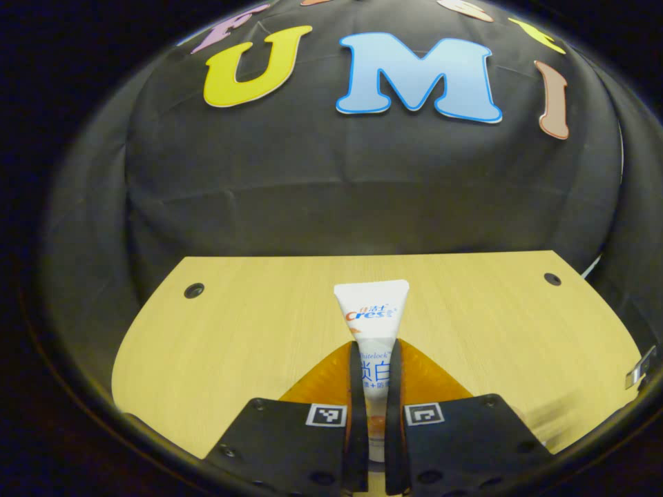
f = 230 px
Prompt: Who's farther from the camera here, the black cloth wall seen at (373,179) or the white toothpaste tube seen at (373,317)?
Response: the black cloth wall

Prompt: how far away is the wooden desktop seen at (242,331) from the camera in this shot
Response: roughly 14.2 inches

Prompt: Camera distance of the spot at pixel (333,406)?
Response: roughly 2.6 inches

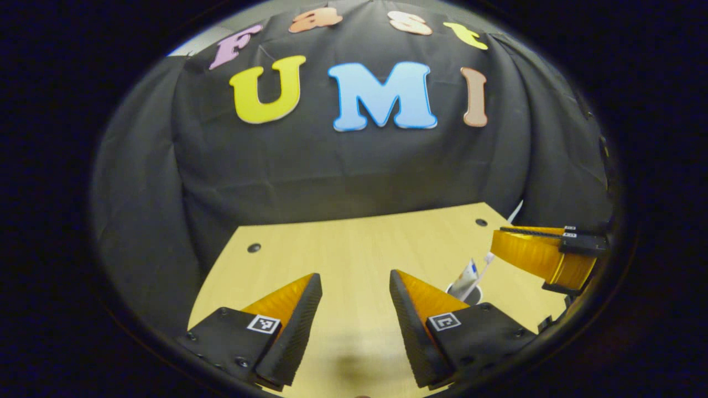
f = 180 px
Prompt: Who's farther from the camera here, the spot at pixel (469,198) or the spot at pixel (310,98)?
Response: the spot at pixel (469,198)

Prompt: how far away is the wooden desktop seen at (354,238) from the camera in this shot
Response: roughly 26.0 inches

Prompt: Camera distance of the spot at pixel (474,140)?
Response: roughly 23.6 inches

